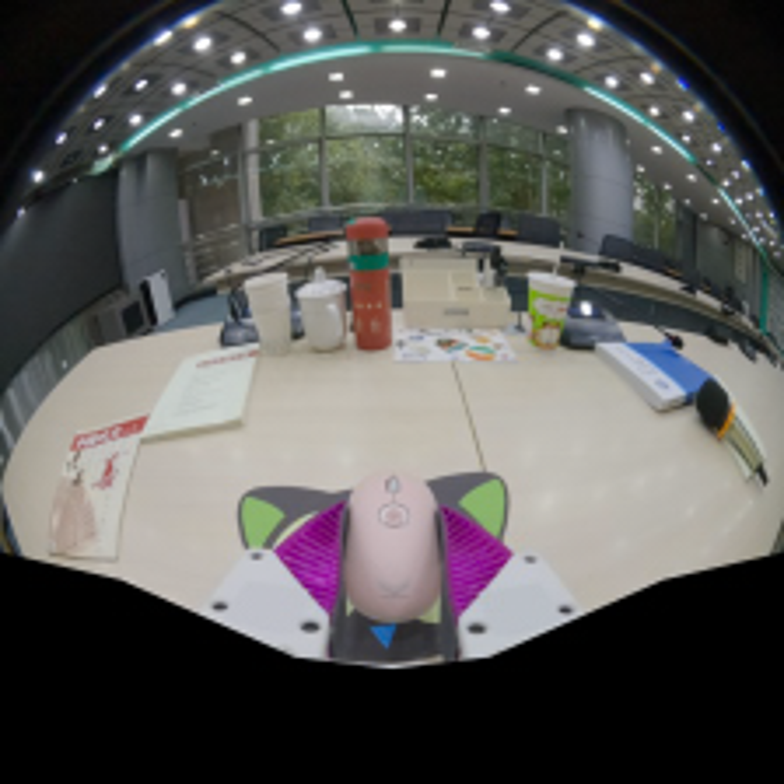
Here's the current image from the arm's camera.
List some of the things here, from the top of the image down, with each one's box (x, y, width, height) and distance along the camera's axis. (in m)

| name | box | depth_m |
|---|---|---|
| red thermos bottle | [346, 217, 46, 133] | 0.424 |
| beige storage box | [399, 252, 112, 77] | 0.603 |
| white lidded mug | [298, 266, 48, 84] | 0.471 |
| white paper cup | [528, 273, 46, 77] | 0.441 |
| white lidded mug | [245, 273, 45, 84] | 0.466 |
| white paper cup | [252, 304, 38, 53] | 0.499 |
| colorful sticker sheet | [396, 329, 122, 35] | 0.537 |
| white paper booklet | [144, 346, 115, 95] | 0.422 |

